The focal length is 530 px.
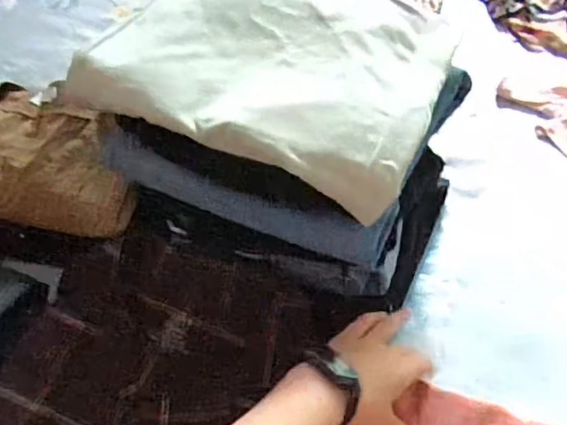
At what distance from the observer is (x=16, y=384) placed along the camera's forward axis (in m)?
0.473

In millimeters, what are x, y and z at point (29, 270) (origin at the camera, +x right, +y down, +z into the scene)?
(-249, 57, 534)

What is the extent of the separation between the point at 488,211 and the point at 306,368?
1.185 ft

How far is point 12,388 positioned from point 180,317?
5.97 inches

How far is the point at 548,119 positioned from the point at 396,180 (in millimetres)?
429

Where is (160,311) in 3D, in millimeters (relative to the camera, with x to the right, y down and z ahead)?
(-115, 93, 504)

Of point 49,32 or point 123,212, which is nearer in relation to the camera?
point 123,212

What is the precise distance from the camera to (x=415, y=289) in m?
0.550

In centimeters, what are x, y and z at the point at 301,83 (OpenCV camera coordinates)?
(1.4, -10.0, 40.8)

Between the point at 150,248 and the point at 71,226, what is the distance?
0.081 metres

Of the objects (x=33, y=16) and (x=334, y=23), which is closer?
(x=334, y=23)

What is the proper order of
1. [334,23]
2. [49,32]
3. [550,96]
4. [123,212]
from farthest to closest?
[49,32] > [550,96] > [123,212] > [334,23]

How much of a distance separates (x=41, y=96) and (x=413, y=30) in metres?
0.389

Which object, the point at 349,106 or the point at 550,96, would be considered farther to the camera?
the point at 550,96

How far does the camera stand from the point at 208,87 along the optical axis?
40.9 cm

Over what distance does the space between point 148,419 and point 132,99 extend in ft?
0.887

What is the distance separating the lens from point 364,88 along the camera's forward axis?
409 millimetres

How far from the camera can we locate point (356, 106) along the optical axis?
0.398 meters

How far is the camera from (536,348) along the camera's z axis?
51.4 centimetres

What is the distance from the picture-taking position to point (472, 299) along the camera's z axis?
21.32 inches

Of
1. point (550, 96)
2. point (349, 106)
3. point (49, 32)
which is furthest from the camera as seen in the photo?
point (49, 32)

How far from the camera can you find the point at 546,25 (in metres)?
0.833

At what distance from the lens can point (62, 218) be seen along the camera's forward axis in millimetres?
525
